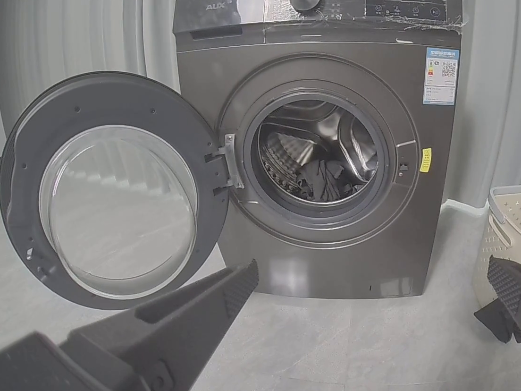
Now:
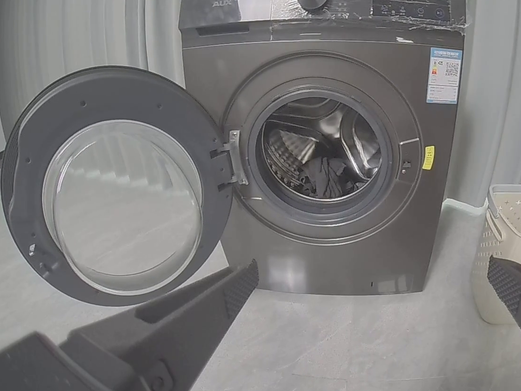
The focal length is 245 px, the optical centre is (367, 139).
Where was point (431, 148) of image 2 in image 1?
[428, 150]
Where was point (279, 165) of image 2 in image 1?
[278, 168]
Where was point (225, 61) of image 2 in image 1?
[220, 64]
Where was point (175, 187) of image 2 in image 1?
[173, 191]
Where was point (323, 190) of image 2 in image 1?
[320, 193]
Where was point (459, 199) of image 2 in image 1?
[460, 200]
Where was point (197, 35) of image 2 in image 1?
[191, 38]
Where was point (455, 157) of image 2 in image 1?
[455, 159]
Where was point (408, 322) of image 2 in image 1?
[407, 326]
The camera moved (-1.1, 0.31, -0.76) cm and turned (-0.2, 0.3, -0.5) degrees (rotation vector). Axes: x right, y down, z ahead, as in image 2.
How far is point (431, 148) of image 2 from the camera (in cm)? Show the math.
Match in image 1: (428, 150)
Lens distortion: small
Corrected for the turn = (428, 150) rotated by (0.2, -0.3, 0.5) degrees = (427, 150)
Parallax in x = 427 - 431 = -4 px, too small to triangulate
Depth ≈ 52.5 cm
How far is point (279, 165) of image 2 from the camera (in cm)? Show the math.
Match in image 1: (278, 168)
Lens distortion: small
Corrected for the turn = (278, 168) rotated by (0.2, -0.3, 0.5) degrees = (276, 166)
Parallax in x = 276 - 279 = -3 px, too small to triangulate
Depth ≈ 65.1 cm
